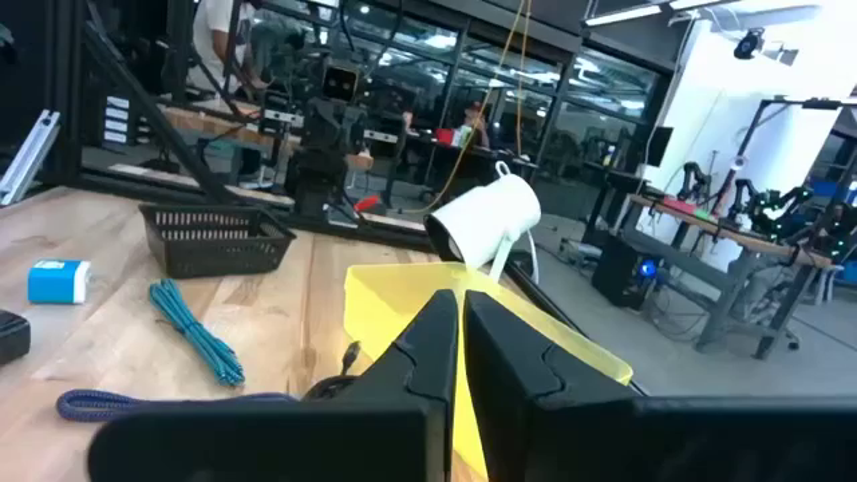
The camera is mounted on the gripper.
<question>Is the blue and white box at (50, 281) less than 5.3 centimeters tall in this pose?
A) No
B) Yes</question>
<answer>B) Yes</answer>
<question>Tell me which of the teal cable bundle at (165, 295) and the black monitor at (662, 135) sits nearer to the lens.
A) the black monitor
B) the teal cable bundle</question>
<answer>B) the teal cable bundle</answer>
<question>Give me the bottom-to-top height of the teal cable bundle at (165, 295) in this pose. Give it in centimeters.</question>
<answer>1.7 centimeters</answer>
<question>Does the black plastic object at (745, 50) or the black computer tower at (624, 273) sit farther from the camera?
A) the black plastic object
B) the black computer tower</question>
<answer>A) the black plastic object</answer>
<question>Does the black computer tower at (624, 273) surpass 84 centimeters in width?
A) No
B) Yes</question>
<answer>A) No</answer>
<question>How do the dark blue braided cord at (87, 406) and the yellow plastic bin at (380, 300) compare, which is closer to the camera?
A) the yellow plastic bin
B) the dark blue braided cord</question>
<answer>B) the dark blue braided cord</answer>
